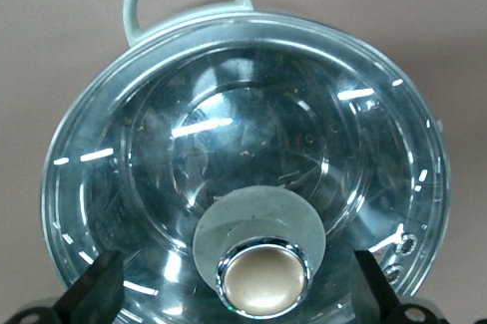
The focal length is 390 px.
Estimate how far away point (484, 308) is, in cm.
43.0
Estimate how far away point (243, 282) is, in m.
0.178
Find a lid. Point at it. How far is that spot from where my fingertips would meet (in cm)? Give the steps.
Where the fingertips would meet: pixel (238, 259), depth ≈ 16.4 cm
Lid: pixel (230, 101), depth ≈ 30.9 cm
Forward = object depth - fingertip depth = 30.9 - 16.4 = 14.5 cm
Right of the fingertips ≈ -1.6 cm
Down from the fingertips ≈ -7.2 cm
Total distance = sqrt(forward^2 + right^2 + down^2) = sqrt(14.5^2 + (-1.6)^2 + (-7.2)^2) = 16.3 cm
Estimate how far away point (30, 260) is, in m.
0.368
